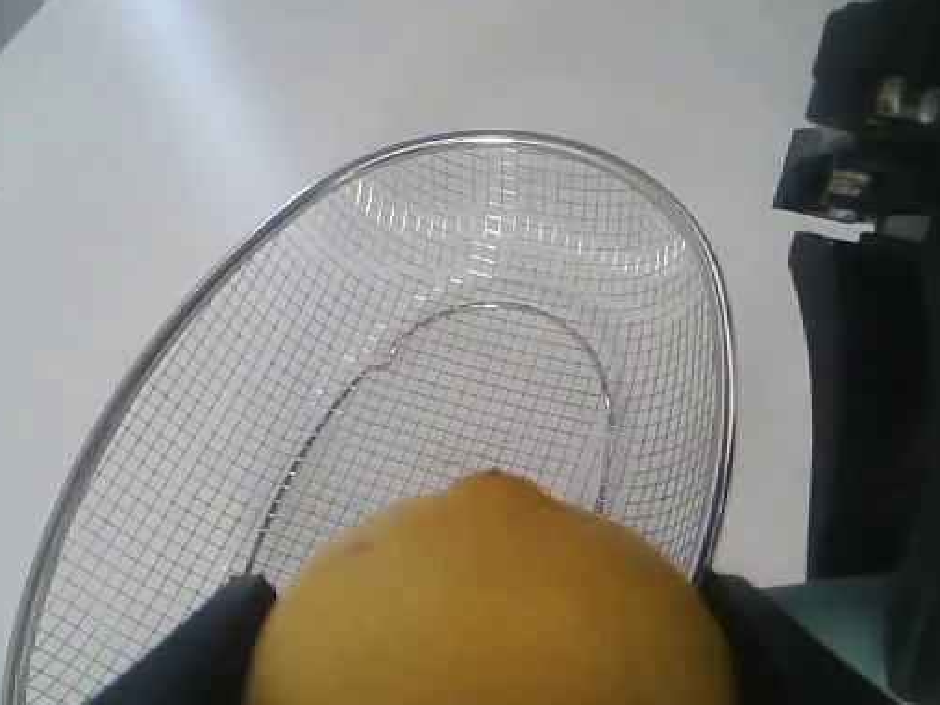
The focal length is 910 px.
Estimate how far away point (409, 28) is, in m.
0.519
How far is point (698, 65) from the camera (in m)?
0.465
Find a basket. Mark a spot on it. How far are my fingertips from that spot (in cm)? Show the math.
Where the fingertips would meet: at (487, 640), depth ≈ 12.0 cm
Basket: at (496, 137), depth ≈ 36.5 cm
Ahead = object depth - fingertip depth = 36.5 - 12.0 = 24.5 cm
Right of the fingertips ≈ 0.7 cm
Down from the fingertips ≈ -13.6 cm
Distance = √(ahead² + right² + down²) = √(24.5² + 0.7² + (-13.6)²) = 28.0 cm
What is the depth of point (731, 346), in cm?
30.0
